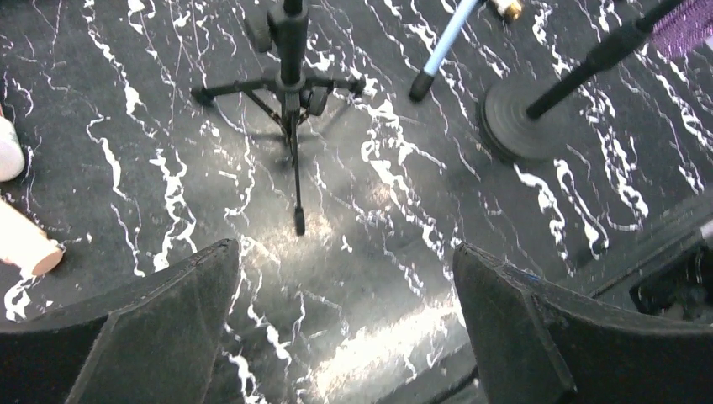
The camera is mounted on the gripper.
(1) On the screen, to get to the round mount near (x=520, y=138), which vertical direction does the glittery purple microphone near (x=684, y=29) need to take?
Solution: down
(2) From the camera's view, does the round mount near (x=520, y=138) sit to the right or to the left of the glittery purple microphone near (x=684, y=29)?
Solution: left
